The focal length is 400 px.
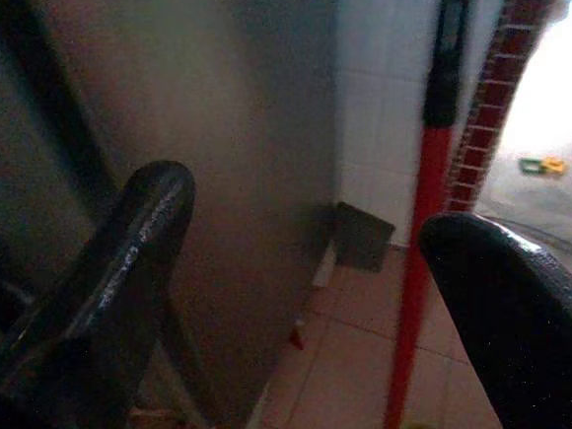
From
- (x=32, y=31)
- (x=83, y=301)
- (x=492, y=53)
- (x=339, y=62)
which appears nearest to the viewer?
(x=83, y=301)

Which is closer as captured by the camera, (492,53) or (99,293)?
(99,293)

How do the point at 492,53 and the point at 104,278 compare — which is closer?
the point at 104,278

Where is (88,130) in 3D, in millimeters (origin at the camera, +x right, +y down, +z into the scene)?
(-160, -68, 318)

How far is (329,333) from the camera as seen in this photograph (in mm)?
975

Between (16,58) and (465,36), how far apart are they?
281 mm

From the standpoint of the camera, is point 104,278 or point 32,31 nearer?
point 104,278

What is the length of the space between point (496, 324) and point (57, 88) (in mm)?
318

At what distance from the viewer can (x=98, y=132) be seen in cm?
32.5

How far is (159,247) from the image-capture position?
0.08 metres

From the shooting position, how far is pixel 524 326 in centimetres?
6.9

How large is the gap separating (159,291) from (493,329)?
6.6cm

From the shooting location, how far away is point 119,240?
7.0 cm

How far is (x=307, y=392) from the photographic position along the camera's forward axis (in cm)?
88.7

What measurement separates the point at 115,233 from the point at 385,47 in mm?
854

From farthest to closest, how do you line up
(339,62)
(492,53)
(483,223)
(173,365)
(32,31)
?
(339,62), (492,53), (173,365), (32,31), (483,223)

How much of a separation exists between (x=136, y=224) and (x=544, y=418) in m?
0.08

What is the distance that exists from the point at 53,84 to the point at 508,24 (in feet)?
2.36

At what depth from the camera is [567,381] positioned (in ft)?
0.20

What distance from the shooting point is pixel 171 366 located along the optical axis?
579 millimetres

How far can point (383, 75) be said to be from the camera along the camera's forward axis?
2.795 feet

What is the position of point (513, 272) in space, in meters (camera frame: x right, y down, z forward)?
(0.041, 0.011, 0.073)

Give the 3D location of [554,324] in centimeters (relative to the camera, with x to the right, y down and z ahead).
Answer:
(4.2, 1.7, 6.3)
